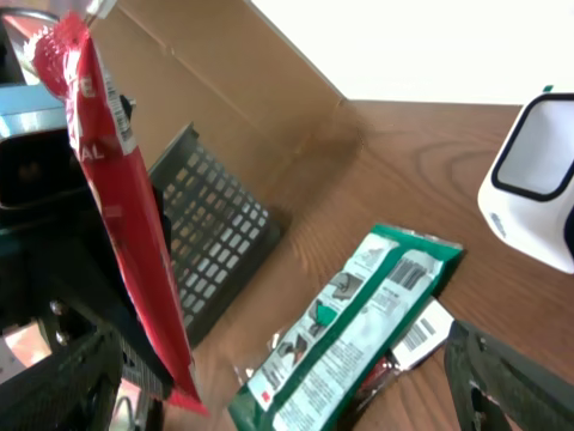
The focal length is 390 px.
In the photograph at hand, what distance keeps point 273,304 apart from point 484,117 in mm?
416

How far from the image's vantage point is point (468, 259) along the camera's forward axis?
0.393m

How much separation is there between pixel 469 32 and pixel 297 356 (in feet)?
1.395

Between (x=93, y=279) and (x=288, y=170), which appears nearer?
(x=93, y=279)

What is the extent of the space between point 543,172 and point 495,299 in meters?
0.115

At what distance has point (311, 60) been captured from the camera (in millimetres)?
1030

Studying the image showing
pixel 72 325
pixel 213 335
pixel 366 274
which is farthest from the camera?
pixel 213 335

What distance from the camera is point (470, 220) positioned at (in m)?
0.422

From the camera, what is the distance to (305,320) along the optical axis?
478 millimetres

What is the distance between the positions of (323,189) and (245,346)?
0.337 meters

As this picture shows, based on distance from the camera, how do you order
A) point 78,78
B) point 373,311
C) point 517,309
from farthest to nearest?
1. point 373,311
2. point 517,309
3. point 78,78

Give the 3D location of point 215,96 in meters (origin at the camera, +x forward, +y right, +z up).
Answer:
(1.017, -0.188, 0.314)

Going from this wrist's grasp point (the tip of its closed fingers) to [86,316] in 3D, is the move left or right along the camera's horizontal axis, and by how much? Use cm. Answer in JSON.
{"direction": "left", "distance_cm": 7.9}

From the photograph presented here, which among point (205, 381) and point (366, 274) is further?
point (205, 381)

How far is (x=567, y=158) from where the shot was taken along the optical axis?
0.932ft

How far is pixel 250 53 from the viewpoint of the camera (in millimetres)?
1000

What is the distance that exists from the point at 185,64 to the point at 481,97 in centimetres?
71.5

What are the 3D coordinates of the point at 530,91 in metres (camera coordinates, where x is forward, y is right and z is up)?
(0.461, 0.287, 0.146)

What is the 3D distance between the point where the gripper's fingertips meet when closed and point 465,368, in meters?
0.043

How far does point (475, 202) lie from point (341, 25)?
1.470ft

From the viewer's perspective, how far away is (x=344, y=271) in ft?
1.589

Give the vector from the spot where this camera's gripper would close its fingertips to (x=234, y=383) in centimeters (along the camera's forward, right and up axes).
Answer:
(48.1, -7.5, -21.6)

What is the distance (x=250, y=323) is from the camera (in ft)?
2.159

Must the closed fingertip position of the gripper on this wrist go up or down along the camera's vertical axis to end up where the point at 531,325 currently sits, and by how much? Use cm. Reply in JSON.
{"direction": "down", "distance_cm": 5.1}

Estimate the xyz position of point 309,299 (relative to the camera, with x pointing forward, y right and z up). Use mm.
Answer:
(567, 32, -123)

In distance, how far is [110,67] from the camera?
946 mm

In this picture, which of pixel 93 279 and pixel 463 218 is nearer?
pixel 93 279
